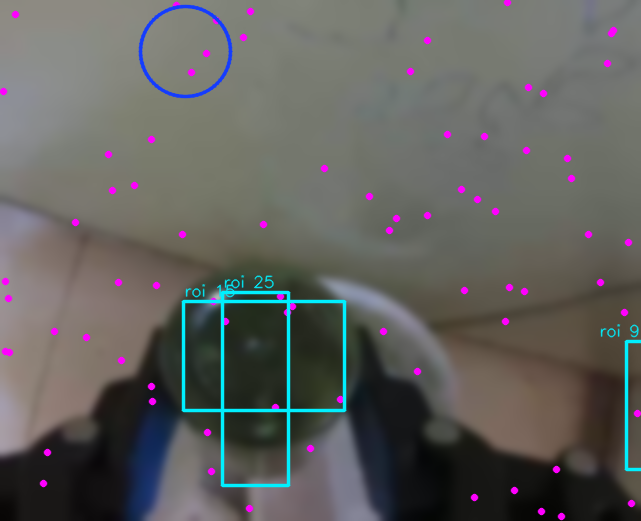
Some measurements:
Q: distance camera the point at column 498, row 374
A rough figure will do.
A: 364 mm.
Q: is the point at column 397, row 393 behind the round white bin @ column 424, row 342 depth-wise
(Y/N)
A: N.
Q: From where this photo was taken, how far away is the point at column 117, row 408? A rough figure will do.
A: 83 mm.
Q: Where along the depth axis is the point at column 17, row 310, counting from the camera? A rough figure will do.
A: 260 mm.
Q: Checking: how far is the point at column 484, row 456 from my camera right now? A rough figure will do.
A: 72 mm.
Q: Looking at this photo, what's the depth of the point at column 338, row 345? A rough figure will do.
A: 99 mm.
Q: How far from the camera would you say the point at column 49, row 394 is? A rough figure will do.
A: 259 mm.
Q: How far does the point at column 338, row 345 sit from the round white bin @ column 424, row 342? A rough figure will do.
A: 115 mm.
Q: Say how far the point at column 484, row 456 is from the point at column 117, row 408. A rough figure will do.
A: 67 mm.
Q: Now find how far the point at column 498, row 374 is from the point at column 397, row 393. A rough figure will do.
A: 309 mm.
